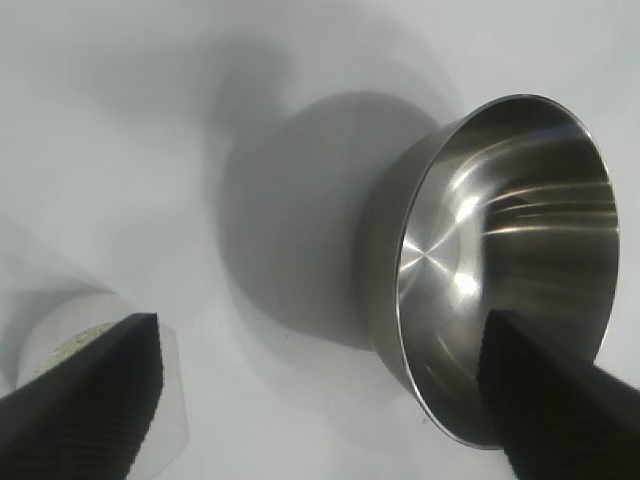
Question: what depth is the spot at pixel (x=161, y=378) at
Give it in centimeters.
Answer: That's 12.4 centimeters.

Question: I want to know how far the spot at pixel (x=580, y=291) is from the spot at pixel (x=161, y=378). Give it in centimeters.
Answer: I get 32.6 centimeters.

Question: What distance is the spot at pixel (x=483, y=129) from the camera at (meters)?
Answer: Maybe 0.336 meters.

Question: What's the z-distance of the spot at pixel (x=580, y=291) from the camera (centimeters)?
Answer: Approximately 36.6 centimeters.

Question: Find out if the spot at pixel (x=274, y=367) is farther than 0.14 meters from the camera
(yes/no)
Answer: yes

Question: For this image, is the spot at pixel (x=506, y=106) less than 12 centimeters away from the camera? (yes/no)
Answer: no

